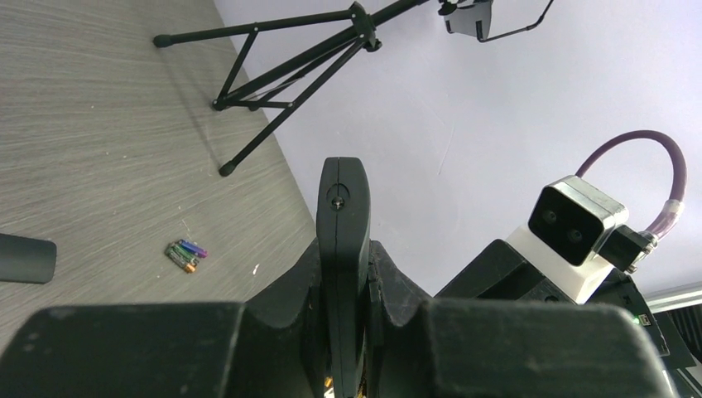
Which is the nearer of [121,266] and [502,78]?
[121,266]

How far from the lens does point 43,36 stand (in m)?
0.39

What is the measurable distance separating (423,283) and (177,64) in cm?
69.2

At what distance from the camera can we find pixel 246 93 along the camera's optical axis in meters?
0.61

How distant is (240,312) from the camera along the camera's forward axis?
0.04 metres

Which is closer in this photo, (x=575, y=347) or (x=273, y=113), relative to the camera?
(x=575, y=347)

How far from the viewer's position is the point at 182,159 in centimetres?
51.8

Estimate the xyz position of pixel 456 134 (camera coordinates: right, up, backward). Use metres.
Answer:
(0.227, 0.140, -0.769)

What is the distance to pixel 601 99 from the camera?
0.70m

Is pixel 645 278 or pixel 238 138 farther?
pixel 645 278

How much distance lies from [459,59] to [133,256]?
671mm

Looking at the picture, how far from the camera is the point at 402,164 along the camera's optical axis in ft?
2.65

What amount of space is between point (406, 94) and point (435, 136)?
0.11 m

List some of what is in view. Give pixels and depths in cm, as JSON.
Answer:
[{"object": "remote", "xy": [343, 225], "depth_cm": 9.2}]

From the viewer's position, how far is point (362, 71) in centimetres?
77.2

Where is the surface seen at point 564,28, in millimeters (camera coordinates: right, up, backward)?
(411, 329, -680)

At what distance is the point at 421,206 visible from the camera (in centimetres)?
82.4

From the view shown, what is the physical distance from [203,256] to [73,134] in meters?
0.20
